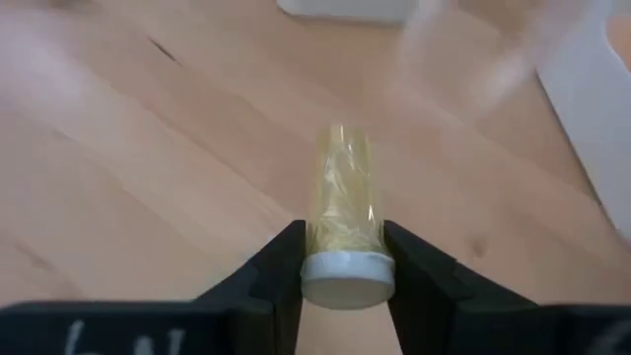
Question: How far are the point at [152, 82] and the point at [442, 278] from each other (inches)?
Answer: 8.5 inches

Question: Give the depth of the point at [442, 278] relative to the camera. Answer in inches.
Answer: 2.6 inches

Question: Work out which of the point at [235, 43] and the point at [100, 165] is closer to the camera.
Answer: the point at [100, 165]

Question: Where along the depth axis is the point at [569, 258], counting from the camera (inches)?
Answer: 8.0 inches

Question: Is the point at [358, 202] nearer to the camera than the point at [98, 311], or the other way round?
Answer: the point at [98, 311]

